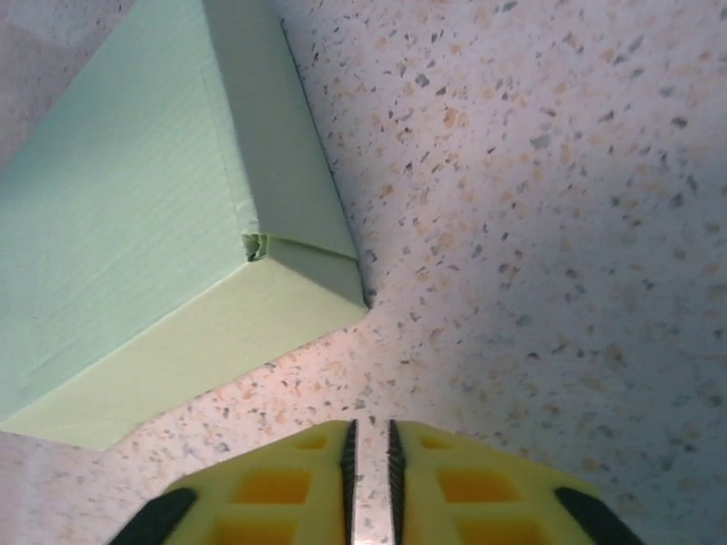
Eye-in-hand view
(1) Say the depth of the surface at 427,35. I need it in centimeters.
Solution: The surface at 427,35 is at a depth of 12.7 cm.
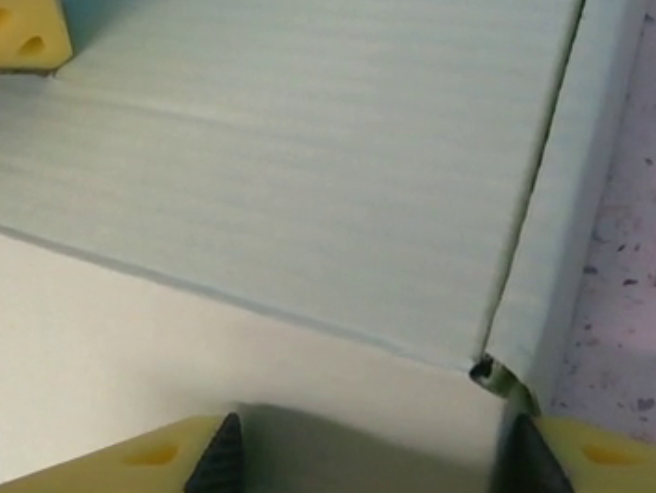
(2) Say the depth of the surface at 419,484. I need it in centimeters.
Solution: The surface at 419,484 is at a depth of 8.8 cm.
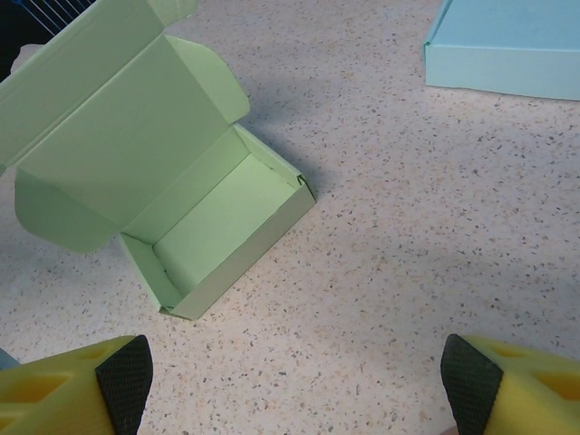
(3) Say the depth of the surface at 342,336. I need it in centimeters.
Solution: The surface at 342,336 is at a depth of 25.2 cm.
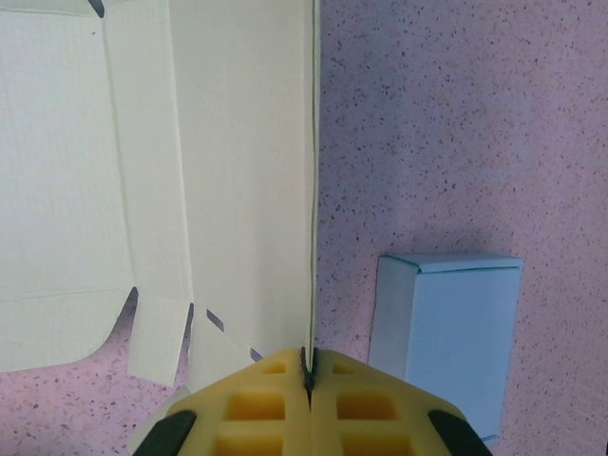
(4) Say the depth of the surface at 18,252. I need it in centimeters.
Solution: The surface at 18,252 is at a depth of 18.3 cm.
